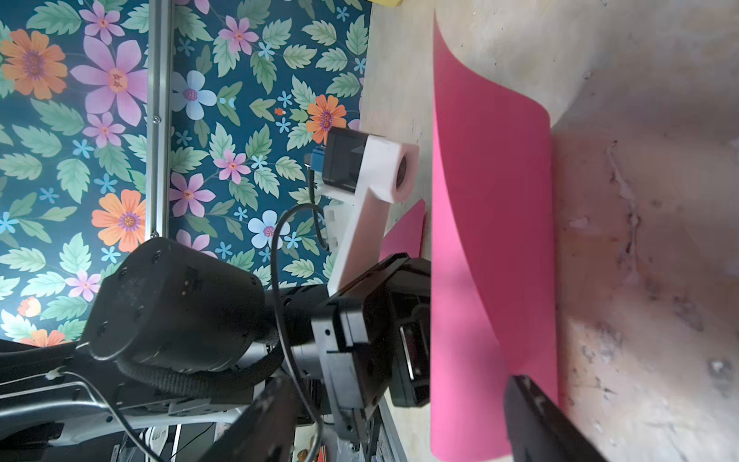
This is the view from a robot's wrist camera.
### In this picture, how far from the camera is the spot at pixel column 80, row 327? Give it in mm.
About 691 mm.

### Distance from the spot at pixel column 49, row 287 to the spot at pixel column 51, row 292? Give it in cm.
About 0.9 cm.

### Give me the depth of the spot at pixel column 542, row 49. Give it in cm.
About 16.9 cm.

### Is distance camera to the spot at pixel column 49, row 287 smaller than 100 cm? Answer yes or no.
Yes.

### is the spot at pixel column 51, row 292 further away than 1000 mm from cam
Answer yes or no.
No.

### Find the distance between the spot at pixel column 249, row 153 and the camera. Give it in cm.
About 68.8 cm.

